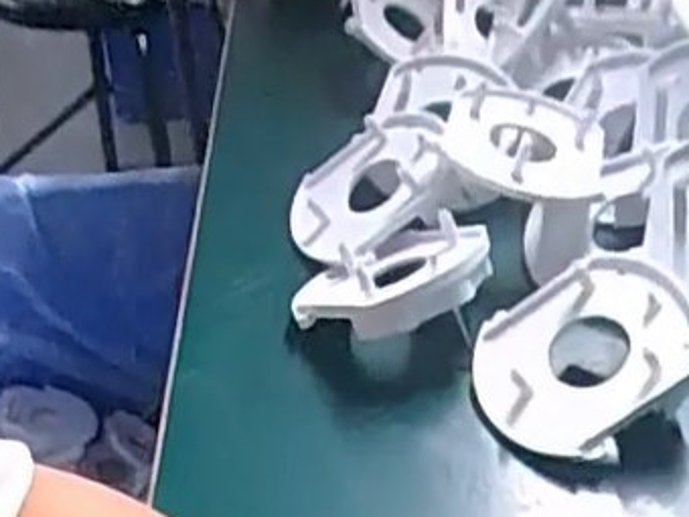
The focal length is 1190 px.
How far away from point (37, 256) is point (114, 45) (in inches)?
28.10

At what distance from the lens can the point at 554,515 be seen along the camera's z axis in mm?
357

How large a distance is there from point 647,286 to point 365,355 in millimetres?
94

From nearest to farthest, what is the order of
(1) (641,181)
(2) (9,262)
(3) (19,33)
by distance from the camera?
(1) (641,181)
(2) (9,262)
(3) (19,33)

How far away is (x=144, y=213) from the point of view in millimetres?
805

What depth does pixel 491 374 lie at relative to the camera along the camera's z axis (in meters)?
0.394

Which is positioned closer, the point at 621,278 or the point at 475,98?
the point at 621,278

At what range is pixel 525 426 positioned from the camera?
0.379 meters

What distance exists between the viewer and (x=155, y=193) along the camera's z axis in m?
0.806

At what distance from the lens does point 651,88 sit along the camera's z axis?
469 millimetres

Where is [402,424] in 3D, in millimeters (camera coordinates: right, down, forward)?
(19, 55, 400)

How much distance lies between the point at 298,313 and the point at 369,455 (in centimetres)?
5.7

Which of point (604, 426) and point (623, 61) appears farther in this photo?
point (623, 61)

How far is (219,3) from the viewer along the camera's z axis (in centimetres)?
72.5

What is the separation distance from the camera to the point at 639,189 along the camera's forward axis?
1.466 feet

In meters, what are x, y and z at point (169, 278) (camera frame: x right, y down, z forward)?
(-0.122, 0.014, 0.824)

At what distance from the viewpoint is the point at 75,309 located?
818 mm

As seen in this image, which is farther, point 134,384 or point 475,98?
point 134,384

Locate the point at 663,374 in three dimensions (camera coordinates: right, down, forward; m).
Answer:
(0.093, 0.034, 0.362)

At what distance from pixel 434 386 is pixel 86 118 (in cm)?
146.1

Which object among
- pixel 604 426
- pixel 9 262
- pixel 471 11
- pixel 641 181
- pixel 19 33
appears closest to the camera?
pixel 604 426

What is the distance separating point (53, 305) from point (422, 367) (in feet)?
1.550

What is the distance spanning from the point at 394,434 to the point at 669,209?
0.392 feet
